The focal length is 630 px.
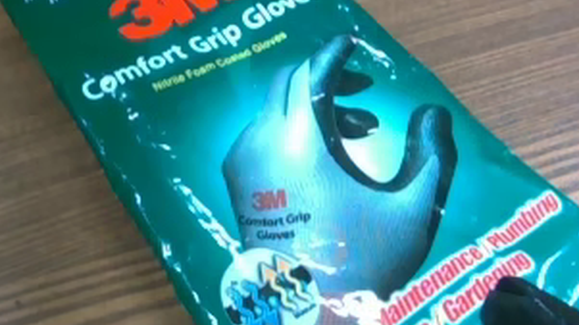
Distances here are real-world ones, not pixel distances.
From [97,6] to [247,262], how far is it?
0.437 ft

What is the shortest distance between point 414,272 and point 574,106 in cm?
12.1

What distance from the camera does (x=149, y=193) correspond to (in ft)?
0.723

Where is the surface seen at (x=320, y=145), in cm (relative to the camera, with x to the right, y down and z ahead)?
(1.0, -0.7, 24.0)

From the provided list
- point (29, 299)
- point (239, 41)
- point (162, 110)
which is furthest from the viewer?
point (239, 41)

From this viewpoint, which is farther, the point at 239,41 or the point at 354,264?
the point at 239,41

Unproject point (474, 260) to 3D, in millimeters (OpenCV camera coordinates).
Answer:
(57, 30, 219)

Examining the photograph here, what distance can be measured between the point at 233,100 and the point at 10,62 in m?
0.104

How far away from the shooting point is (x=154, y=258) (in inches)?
8.81

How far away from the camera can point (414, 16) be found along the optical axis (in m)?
0.305

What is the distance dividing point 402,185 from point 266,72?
0.069 m

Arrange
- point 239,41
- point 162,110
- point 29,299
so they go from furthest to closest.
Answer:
point 239,41 → point 162,110 → point 29,299

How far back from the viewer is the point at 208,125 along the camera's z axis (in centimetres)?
23.8

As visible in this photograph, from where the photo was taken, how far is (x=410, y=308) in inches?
8.26

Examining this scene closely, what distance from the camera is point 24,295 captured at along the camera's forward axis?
0.209 meters

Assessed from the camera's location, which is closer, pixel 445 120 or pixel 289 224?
pixel 289 224

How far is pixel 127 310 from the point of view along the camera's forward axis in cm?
21.3

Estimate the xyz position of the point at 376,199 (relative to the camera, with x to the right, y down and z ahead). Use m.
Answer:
(0.029, 0.012, 0.230)

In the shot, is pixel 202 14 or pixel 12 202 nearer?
pixel 12 202

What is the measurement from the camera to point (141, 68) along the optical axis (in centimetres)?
24.8

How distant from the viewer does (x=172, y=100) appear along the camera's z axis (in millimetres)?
241

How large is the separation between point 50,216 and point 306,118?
104 mm

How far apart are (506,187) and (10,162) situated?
0.600ft
